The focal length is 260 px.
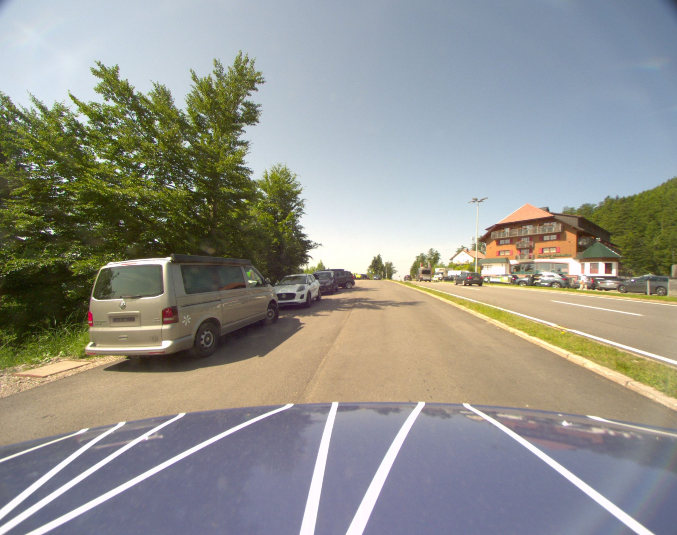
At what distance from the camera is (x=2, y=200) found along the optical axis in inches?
313

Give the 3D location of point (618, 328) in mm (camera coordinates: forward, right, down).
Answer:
(6616, 7168, 1576)

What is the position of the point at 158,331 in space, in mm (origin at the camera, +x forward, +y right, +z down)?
(4105, -2949, 1042)

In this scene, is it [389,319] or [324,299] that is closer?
[389,319]

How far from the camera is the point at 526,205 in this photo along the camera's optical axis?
63.4m

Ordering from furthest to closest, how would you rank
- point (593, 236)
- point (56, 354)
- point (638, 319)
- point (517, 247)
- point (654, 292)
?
point (517, 247) > point (593, 236) > point (654, 292) > point (638, 319) > point (56, 354)

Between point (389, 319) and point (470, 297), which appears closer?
point (389, 319)

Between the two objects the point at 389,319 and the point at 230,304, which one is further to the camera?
the point at 389,319

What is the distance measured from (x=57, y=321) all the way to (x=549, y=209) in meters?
84.1

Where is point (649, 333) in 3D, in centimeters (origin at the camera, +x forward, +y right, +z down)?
(613, 737, 159)

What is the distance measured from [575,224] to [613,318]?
6515 cm

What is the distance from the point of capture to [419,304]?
11.9 meters

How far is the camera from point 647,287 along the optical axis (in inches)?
696

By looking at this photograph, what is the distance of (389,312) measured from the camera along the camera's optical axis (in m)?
9.97

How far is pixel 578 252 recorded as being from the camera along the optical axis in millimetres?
54887

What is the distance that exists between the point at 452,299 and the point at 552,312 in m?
4.07

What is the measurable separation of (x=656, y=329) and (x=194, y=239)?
571 inches

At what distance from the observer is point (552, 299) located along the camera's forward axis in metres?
13.5

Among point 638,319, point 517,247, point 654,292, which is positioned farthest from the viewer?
point 517,247

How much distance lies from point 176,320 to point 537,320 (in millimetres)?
9407

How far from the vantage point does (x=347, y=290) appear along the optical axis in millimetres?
21064

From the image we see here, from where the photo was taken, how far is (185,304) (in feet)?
14.7

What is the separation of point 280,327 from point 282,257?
33.7 feet
